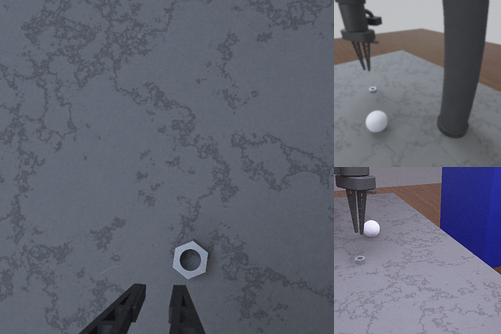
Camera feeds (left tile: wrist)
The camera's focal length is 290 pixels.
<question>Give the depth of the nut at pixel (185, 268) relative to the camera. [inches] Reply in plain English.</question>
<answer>It's roughly 8.9 inches from the lens.</answer>
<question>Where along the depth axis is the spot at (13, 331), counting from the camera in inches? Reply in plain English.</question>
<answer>9.7 inches or so.</answer>
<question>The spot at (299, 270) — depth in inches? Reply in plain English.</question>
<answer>Roughly 8.8 inches.</answer>
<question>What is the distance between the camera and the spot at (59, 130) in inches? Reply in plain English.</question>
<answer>Looks like 10.0 inches.</answer>
